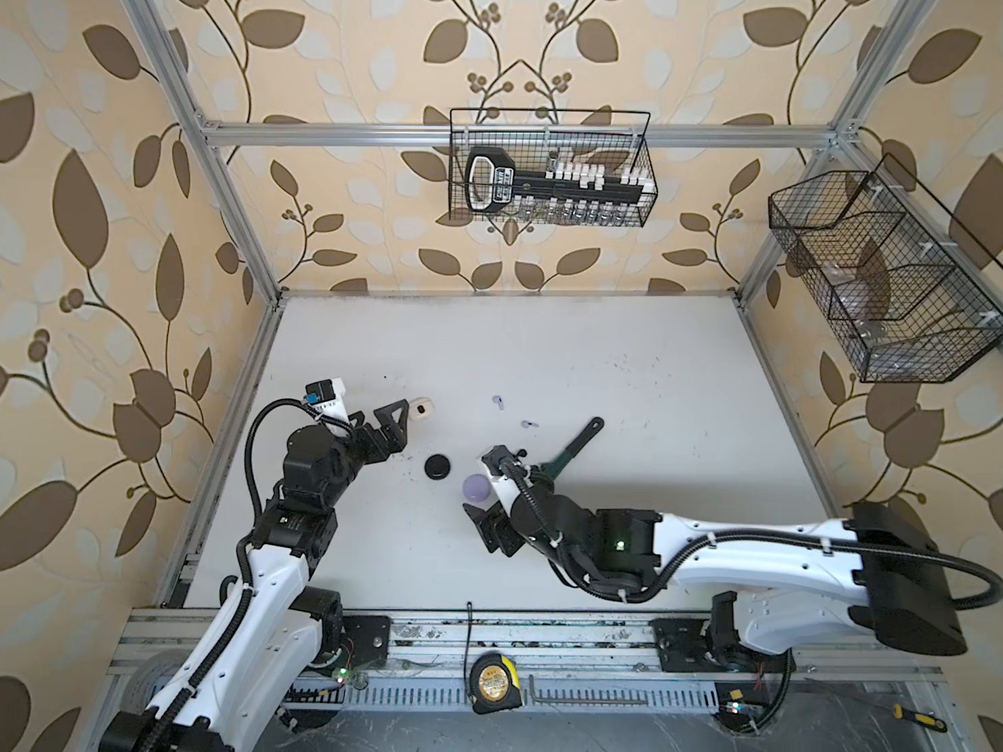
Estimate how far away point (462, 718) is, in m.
0.698
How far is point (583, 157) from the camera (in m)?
0.954
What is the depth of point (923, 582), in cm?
44.4
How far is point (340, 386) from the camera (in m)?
0.719
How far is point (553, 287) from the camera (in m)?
1.254
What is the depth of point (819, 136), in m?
0.924
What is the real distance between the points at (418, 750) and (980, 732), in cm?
76.5
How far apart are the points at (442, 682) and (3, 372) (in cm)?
69.2
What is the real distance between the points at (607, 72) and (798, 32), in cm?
30.6
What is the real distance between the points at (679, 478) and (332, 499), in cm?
63.1
